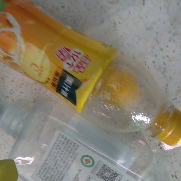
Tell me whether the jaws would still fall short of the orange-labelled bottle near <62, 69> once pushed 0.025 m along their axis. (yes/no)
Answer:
Yes
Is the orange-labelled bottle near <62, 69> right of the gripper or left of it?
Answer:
Left!
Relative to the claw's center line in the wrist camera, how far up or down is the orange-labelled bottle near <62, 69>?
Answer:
Jog 0.041 m up.
